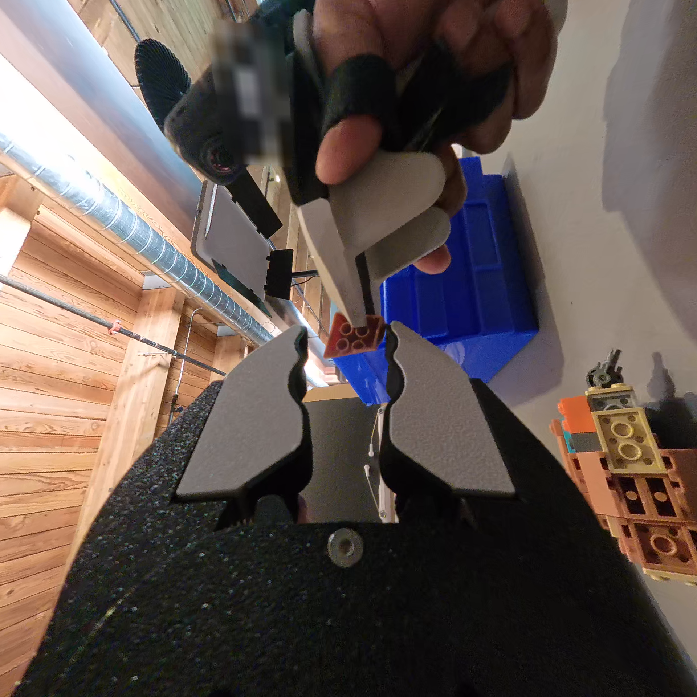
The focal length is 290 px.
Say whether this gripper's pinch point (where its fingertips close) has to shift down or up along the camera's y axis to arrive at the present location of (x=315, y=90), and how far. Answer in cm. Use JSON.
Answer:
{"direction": "up", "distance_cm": 9.5}

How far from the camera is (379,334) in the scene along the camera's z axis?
0.453 feet

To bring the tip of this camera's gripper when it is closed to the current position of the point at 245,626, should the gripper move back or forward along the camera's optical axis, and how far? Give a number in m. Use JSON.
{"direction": "back", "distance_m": 0.103}

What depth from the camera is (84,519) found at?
225.0cm

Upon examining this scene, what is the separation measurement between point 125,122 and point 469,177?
245.9 cm

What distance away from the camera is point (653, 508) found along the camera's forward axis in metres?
0.108

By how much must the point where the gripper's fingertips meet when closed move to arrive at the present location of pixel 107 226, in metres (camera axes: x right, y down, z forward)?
(-1.478, -0.740, 1.651)

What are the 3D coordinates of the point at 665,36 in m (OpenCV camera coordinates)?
(0.134, -0.132, 0.124)

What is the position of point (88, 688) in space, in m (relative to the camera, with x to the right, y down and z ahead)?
(-0.033, 0.042, 0.036)

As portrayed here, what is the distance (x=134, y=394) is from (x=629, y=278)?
316.0cm

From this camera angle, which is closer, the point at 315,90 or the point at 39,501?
the point at 315,90

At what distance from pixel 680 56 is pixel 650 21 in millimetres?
31

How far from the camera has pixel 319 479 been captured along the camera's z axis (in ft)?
2.070

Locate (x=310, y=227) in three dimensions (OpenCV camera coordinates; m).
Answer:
(-0.015, -0.050, 0.120)

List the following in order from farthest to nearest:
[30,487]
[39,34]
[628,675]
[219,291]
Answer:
[219,291], [30,487], [39,34], [628,675]

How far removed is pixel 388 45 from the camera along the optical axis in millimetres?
115

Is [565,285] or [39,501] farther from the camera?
[39,501]

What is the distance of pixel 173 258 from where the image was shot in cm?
223.7

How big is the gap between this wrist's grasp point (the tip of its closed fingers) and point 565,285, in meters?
0.169

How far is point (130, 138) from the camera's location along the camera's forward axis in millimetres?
1904

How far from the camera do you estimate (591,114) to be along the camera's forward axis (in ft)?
0.563

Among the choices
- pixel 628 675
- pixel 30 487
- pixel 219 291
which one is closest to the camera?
pixel 628 675

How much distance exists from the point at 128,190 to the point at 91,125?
0.397 meters

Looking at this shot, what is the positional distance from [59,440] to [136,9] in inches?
161.47

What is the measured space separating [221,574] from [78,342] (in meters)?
3.105

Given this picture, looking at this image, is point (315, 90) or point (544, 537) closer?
point (544, 537)

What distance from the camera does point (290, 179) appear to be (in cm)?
11.8
